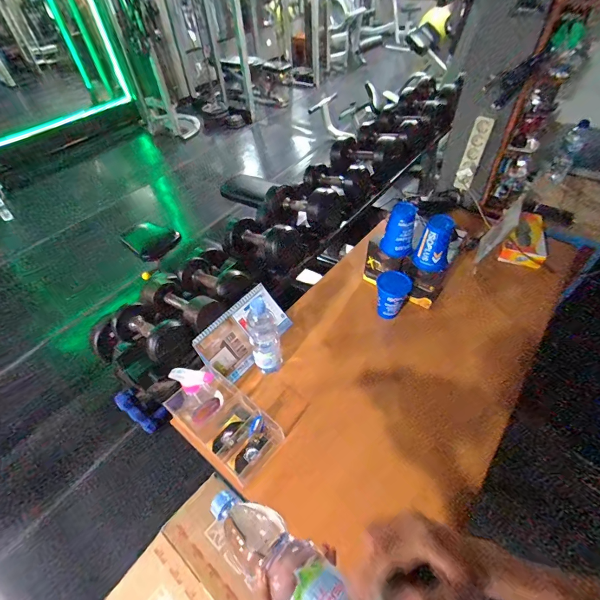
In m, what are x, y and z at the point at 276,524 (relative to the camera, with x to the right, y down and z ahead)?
(-0.027, 0.259, 0.389)

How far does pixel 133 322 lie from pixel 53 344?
1.821 meters

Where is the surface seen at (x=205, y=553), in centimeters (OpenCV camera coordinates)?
(-18.4, 49.0, 65.2)

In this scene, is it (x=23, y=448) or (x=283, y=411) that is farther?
(x=23, y=448)

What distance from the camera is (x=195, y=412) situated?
2.427 ft

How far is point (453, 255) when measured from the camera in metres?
1.114

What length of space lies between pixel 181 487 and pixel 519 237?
1810 mm

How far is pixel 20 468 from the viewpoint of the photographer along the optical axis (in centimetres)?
169.0

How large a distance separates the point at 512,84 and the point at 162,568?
1.619 m

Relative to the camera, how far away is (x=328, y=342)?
3.045 feet

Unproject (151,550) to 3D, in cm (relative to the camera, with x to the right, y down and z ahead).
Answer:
(-29.2, 49.3, 66.2)

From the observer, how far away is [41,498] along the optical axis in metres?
1.527

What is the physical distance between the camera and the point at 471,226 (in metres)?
1.508

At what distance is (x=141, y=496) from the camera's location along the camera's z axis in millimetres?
1555

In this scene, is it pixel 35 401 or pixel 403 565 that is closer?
pixel 403 565

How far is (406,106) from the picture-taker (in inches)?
86.73

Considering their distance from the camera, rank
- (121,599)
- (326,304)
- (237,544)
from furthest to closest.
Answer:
1. (326,304)
2. (121,599)
3. (237,544)

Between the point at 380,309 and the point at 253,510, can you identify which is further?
the point at 380,309

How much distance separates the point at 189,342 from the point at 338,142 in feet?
3.799

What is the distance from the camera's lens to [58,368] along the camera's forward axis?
2.109m

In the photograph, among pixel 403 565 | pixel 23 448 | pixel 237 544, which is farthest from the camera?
pixel 23 448

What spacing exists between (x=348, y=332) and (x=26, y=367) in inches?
87.72

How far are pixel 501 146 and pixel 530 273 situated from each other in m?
0.524
